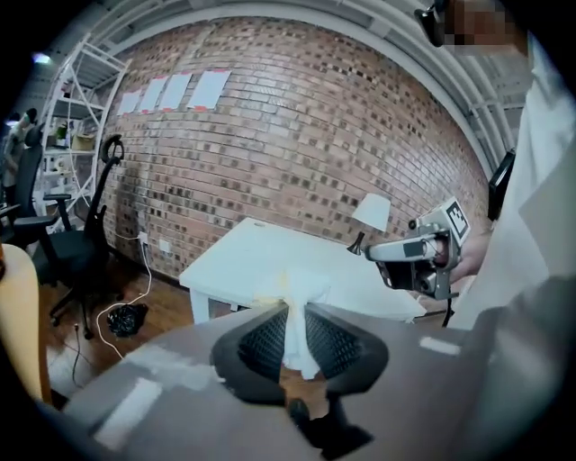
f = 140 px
**What is the direct line distance between the white table at column 260, row 256 and pixel column 325, row 253? Give it in centimeters.**
32.8 cm

**which one is more distant pixel column 184, row 161 or the white table at column 260, row 256**
pixel column 184, row 161

**Give the depth of pixel column 386, row 191 relative to the camera. Give it in centimeters.**
81.1 cm

**In terms of distance to the camera, which is greater: pixel column 271, row 248 or pixel column 210, row 265?**
pixel column 271, row 248

**If you measured from the camera, how much farther would pixel column 325, row 253 be than pixel column 392, row 281? Give it in centimeters.**
42.5 cm

**Estimate the real-world distance between pixel column 392, row 281 and pixel column 175, row 255. Give it in centimeters.**
125.4 cm

